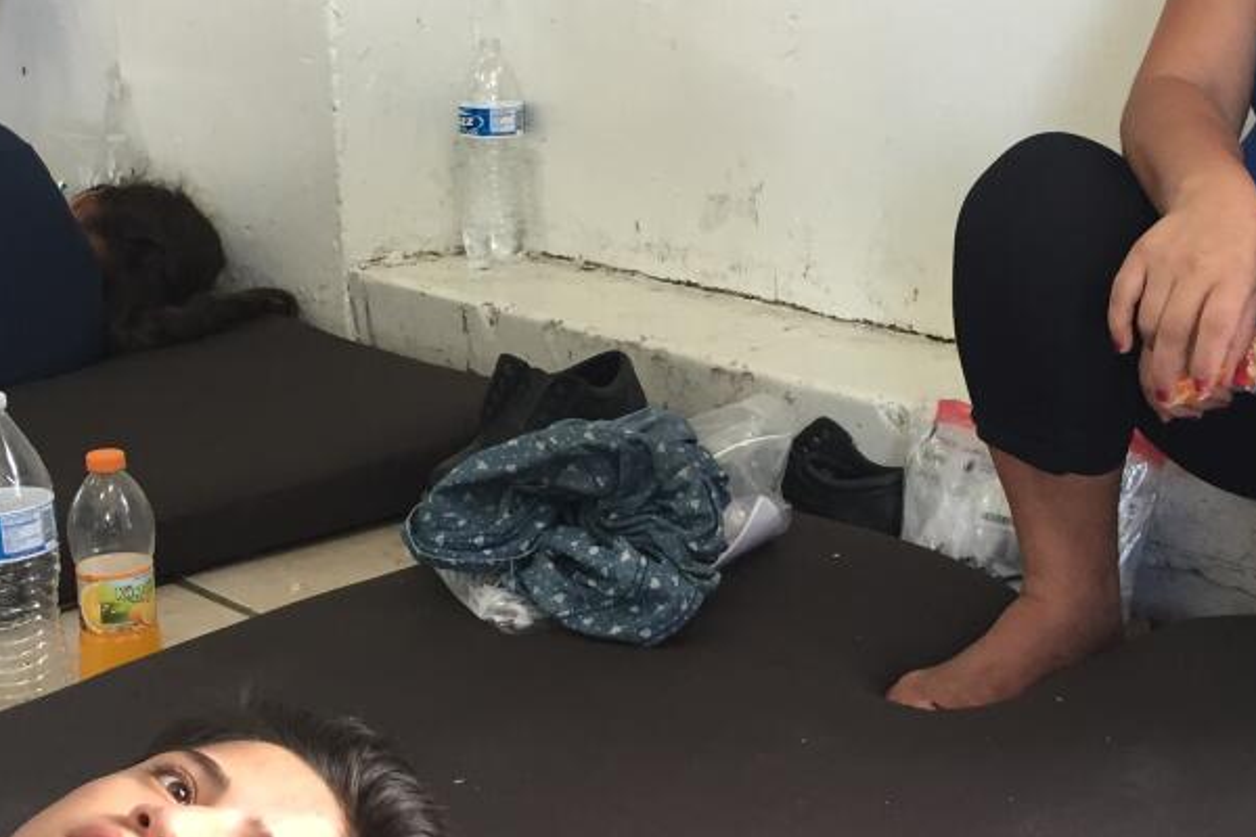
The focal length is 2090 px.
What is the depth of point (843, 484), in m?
2.307
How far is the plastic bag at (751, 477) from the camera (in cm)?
236.1
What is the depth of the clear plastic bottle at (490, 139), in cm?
305.7
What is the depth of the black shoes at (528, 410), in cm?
230.9
